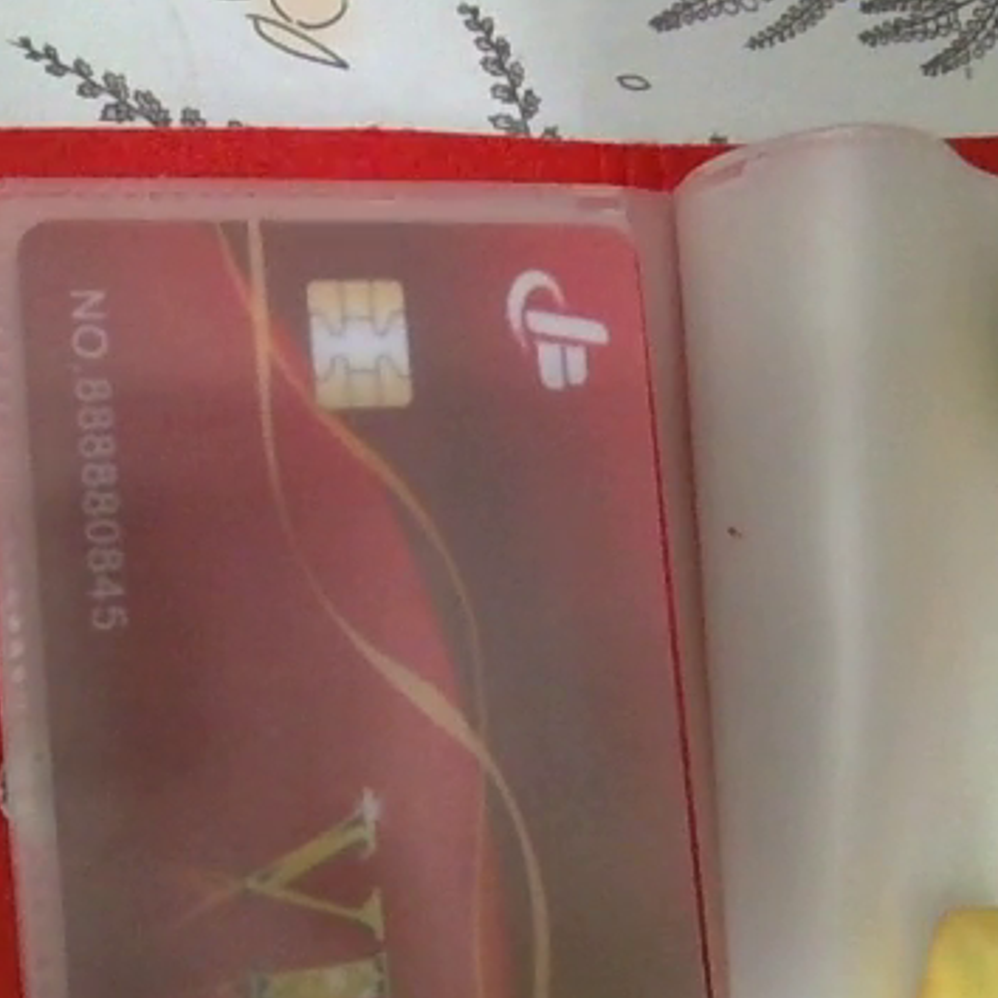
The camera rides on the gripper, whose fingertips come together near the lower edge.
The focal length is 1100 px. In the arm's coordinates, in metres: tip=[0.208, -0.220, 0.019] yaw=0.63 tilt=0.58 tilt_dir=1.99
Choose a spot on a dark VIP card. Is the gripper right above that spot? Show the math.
Dark VIP card: pixel (387, 951)
Where the gripper would land: (371, 976)
Error right in the picture: about 0.000 m
Error up in the picture: about 0.004 m
Picture right, in the arm's axes = (cos(yaw), sin(yaw)) = (cos(0.63), sin(0.63)) = (0.808, 0.589)
Picture up, in the arm's axes = (-sin(yaw), cos(yaw)) = (-0.589, 0.808)
Move = error right * picture right + error up * picture up = 0.000 * (0.808, 0.589) + 0.004 * (-0.589, 0.808) = (-0.002, 0.003) m
Target = tip + move = (0.208, -0.220) + (-0.002, 0.003) = (0.206, -0.217) m
Length of the move = sqrt((-0.002)^2 + 0.003^2) = 0.004 m
Lined up (within 0.02 m)? 0.004 < 0.02, so yes
